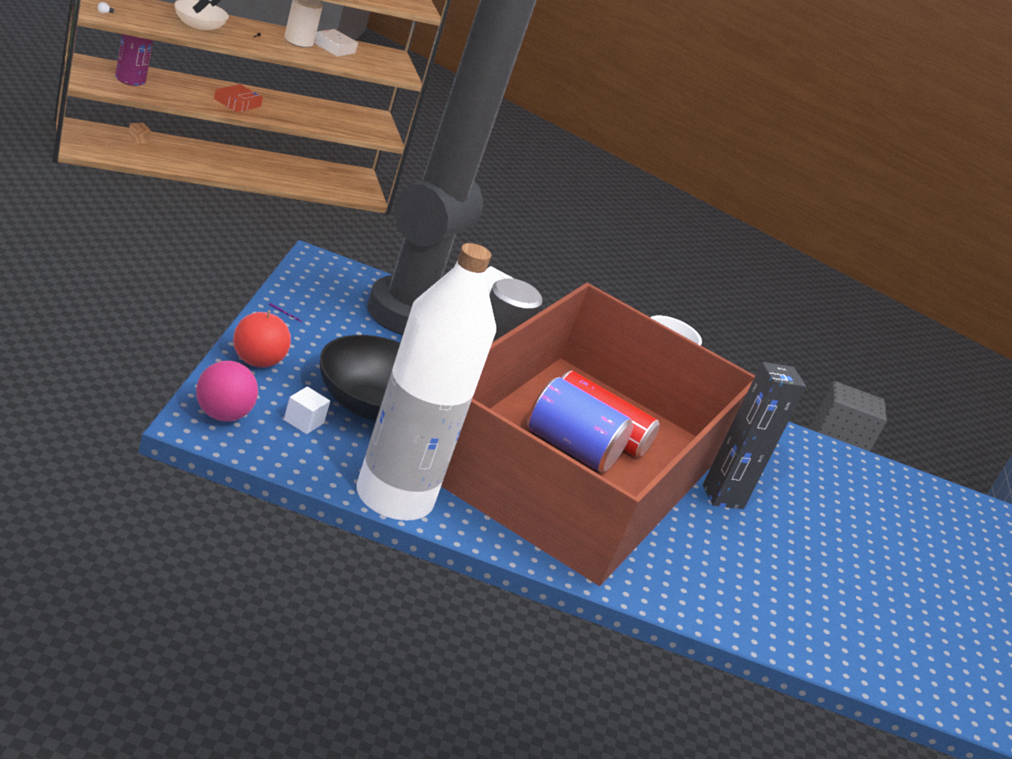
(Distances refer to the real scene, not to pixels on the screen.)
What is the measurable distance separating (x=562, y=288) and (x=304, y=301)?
183.0cm

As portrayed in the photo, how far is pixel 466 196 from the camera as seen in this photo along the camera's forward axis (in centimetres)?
169.5

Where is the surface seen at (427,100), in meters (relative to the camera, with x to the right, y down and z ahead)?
(-0.250, -0.895, 4.340)

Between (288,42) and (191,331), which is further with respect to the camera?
(288,42)

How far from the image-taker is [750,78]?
413.5 cm

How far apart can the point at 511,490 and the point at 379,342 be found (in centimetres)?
29.3

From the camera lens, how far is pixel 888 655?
59.52 inches

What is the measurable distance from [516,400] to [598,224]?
2298 mm

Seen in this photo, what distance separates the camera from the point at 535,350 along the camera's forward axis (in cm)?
171.4

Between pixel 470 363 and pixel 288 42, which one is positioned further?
pixel 288 42

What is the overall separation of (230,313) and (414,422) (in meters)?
1.667

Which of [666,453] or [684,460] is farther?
[666,453]

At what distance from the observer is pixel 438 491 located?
1.462 m

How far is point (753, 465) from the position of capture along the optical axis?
1626mm

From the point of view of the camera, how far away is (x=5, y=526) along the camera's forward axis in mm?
2222

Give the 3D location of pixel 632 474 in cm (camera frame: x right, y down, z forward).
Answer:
(15.4, 11.6, 165.1)

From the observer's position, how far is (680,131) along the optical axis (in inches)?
169.47

